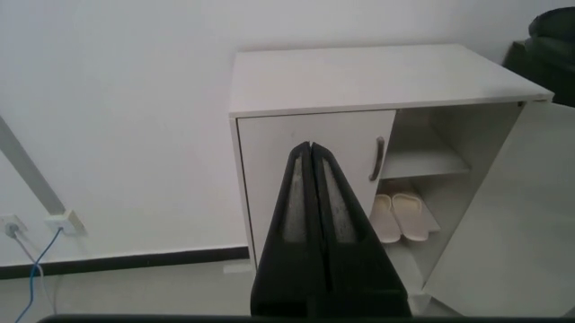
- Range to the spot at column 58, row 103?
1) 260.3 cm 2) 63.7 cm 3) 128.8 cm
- 2)
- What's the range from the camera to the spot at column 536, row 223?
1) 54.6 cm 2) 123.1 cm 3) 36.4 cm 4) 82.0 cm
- 1)
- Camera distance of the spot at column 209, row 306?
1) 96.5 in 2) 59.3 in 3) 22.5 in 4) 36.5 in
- 4)
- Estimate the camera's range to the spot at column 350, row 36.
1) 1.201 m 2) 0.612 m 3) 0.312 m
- 2)
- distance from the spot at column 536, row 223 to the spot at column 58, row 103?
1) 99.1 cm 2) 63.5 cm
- 1)
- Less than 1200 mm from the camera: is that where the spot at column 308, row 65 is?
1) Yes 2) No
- 1)
